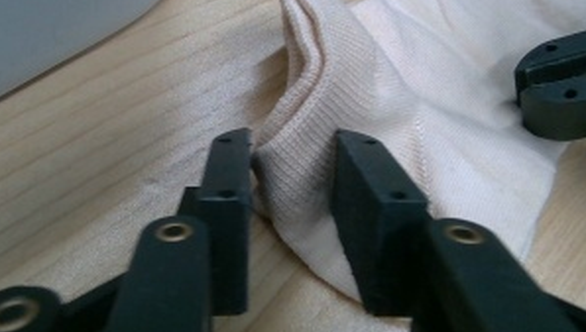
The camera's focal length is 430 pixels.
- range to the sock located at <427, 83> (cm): 13.3
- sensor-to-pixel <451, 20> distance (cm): 15.7
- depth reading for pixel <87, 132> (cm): 10.7
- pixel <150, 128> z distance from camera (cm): 11.2
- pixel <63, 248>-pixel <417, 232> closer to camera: pixel <417, 232>
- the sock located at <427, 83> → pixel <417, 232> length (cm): 7.3
